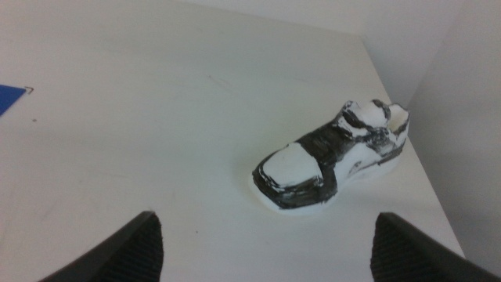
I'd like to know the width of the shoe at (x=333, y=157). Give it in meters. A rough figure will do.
0.05 m or so.

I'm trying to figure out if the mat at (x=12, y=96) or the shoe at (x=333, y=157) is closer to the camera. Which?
The shoe sits closer.

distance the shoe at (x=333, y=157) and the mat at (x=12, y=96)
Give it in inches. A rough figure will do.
Estimated: 12 in.

